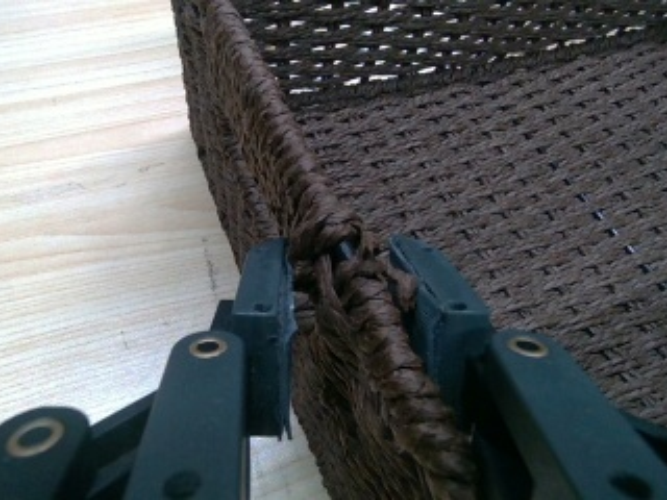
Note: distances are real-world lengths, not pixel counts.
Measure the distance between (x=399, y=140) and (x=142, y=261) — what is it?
0.148 metres

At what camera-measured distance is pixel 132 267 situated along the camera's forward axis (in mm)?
208

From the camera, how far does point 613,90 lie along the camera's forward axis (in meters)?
0.295

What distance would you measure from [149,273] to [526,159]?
0.674 ft

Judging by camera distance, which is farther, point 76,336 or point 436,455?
point 76,336

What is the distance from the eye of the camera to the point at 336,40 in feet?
0.789

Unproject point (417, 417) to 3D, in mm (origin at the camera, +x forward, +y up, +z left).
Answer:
(69, -25, -12)

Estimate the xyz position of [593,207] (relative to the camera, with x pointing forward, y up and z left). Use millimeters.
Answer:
(241, 22, -131)

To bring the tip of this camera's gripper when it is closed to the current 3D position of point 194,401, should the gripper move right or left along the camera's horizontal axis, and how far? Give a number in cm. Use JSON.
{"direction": "left", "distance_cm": 1.7}

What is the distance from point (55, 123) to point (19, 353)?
14.0 cm

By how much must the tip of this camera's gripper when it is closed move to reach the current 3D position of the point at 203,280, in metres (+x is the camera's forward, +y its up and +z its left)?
(0.095, -0.007, 0.061)

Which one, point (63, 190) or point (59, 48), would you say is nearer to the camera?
point (63, 190)

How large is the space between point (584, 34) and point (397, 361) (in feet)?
1.072

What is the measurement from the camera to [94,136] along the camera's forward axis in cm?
24.8

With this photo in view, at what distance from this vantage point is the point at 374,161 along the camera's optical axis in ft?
0.783

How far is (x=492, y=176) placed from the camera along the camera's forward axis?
244mm

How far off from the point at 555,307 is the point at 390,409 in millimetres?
160

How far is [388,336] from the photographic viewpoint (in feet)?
0.249

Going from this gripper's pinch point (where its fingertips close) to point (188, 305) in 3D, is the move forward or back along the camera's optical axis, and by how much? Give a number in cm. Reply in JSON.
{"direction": "forward", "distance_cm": 8.8}

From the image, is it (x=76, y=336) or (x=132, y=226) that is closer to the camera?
(x=76, y=336)

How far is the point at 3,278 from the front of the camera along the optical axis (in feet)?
0.645

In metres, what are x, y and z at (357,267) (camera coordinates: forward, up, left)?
(0.083, -0.003, -0.004)

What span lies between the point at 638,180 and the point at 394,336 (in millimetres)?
240

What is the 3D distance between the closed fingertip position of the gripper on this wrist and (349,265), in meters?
0.031

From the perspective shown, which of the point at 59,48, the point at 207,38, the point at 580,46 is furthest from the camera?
the point at 580,46

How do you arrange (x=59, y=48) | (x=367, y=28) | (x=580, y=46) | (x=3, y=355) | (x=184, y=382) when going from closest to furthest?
(x=184, y=382) < (x=3, y=355) < (x=367, y=28) < (x=59, y=48) < (x=580, y=46)

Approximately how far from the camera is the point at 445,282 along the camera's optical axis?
0.282 ft
